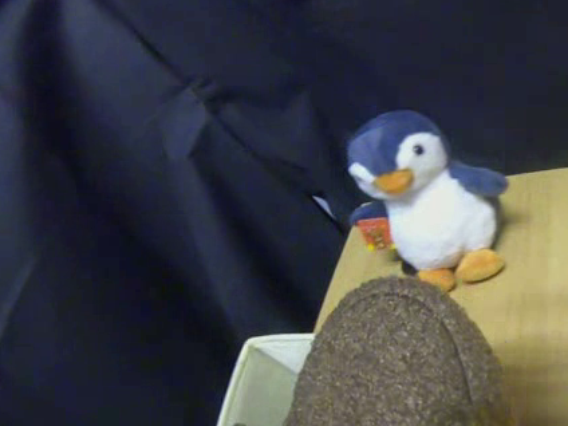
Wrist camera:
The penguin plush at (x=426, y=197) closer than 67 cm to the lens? Yes
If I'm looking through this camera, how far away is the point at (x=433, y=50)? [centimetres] It's about 59.9 cm away.
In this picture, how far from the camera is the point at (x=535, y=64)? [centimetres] Around 51.4 cm.
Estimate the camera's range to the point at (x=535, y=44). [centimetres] 49.1 cm from the camera.
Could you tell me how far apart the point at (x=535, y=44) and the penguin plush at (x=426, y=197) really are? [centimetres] My estimate is 30.4 cm.
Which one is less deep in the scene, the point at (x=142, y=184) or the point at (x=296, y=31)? The point at (x=296, y=31).
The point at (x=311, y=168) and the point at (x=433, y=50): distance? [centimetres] They're about 39.6 cm apart.
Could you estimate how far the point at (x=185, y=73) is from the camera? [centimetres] Roughly 86.7 cm.
